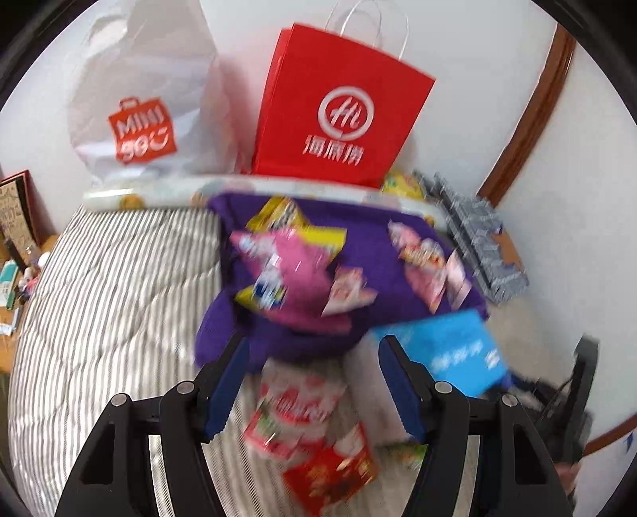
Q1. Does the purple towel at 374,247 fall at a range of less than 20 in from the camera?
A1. yes

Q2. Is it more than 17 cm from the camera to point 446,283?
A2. yes

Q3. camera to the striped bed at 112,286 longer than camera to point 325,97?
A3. no

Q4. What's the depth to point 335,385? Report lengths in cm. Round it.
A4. It's 19 cm away.

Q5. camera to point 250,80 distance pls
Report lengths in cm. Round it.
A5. 30 cm or so.

